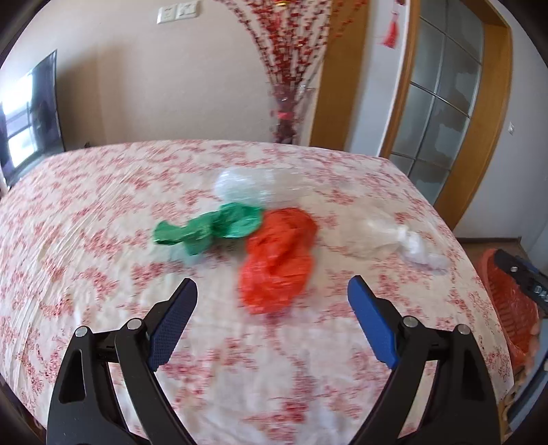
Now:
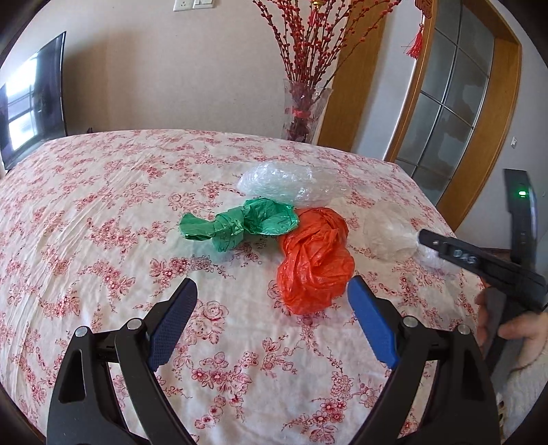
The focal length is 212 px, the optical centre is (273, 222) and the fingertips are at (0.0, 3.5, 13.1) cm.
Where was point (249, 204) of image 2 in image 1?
[221, 209]
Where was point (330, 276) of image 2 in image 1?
[285, 276]
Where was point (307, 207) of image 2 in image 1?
[274, 208]
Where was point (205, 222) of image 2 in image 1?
[176, 228]
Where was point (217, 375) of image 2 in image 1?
[182, 368]
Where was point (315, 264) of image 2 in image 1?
[270, 264]
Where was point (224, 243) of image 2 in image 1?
[193, 247]
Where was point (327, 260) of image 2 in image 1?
[284, 260]
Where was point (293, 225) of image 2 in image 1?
[255, 227]
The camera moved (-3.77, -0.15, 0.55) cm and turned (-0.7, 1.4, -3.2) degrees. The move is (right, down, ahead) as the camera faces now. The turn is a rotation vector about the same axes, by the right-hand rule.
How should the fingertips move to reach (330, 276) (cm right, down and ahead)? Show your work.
Match in image 1: (285, 276)
Lens distortion: small
Corrected for the turn = (285, 276) rotated by (0.7, -1.4, 3.2) degrees = (277, 274)
Disparity in x = 277 - 330 = -53 px
Pixels from centre = 277 - 273 = 4 px
Depth = (focal length × move right - pixels from centre × move ahead) / disparity = (212 × (-3.77) - 4 × 0.55) / (-53) = (-799.24 - 2.2) / (-53) = -801.44 / (-53) = 15.1 cm
Right of the camera ≈ 4.3 cm
Down from the camera ≈ 4.1 cm
Offset = (right, down, depth) - fingertips = (4.3, 4.1, 15.1) - (0.0, 3.5, 13.1) = (4.3, 0.6, 2.0) cm
Between the fingers? no
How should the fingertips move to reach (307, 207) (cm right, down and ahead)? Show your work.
Match in image 1: (274, 208)
Lens distortion: small
Corrected for the turn = (274, 208) rotated by (0.7, -1.4, 3.2) degrees = (270, 205)
Disparity in x = 270 - 307 = -37 px
Pixels from centre = 270 - 273 = -3 px
Depth = (focal length × move right - pixels from centre × move ahead) / disparity = (212 × (-3.77) - (-3) × 0.55) / (-37) = (-799.24 - (-1.65)) / (-37) = -797.59 / (-37) = 21.6 cm
Right of the camera = (x - centre x) × depth / focal length = (307 - 273) × 21.6 / 212 = 3.5 cm
Down from the camera = (y - centre y) × depth / focal length = (207 - 222) × 21.6 / 212 = -1.5 cm
Offset = (right, down, depth) - fingertips = (3.5, -1.5, 21.6) - (0.0, 3.5, 13.1) = (3.5, -5.0, 8.5) cm
Between the fingers? no
